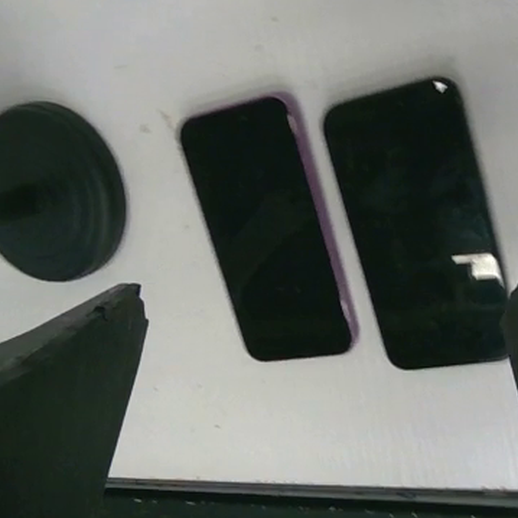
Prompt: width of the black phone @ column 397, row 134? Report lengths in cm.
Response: About 6.9 centimetres, judging by the image.

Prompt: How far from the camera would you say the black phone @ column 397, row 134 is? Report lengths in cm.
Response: Looks like 30.6 centimetres.

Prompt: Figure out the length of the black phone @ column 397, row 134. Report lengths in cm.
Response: 14.6 centimetres.

